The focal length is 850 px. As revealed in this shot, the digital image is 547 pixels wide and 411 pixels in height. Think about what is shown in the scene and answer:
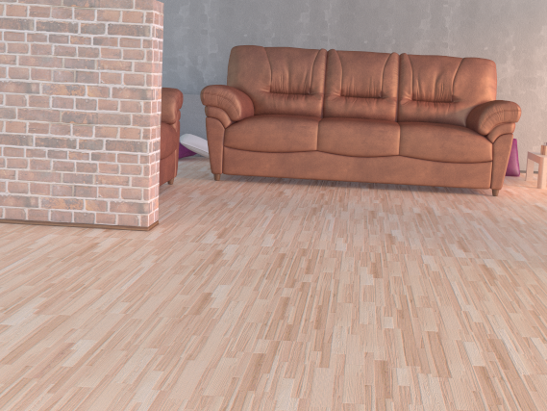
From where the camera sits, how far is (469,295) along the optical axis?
3039 mm

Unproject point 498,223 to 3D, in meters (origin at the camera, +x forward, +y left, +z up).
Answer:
(4.62, -1.24, -0.10)

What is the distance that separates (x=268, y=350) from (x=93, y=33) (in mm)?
2099

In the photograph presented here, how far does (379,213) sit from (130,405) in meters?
3.03

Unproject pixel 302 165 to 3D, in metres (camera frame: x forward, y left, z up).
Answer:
(5.83, -0.20, 0.28)

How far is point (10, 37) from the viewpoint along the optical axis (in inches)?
156

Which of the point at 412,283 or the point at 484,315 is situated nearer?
the point at 484,315

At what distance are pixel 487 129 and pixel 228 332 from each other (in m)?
3.61

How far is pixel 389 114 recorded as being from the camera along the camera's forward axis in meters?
6.30

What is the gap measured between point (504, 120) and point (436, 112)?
28.1 inches

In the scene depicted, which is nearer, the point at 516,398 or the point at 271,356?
the point at 516,398

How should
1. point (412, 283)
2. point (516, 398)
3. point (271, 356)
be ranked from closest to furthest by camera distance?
point (516, 398) < point (271, 356) < point (412, 283)

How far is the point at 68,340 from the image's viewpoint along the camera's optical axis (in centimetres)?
242

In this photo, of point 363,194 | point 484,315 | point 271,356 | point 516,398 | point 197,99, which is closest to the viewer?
point 516,398

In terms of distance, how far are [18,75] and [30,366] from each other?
6.91ft

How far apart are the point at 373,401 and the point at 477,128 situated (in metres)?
3.97

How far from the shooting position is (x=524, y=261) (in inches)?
144

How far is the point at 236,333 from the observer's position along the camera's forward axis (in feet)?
8.27

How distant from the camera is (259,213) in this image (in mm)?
4659

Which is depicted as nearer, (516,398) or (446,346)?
(516,398)

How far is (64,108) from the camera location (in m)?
3.98

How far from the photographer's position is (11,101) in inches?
158

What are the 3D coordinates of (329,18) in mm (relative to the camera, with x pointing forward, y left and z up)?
(7370, -485, 1624)
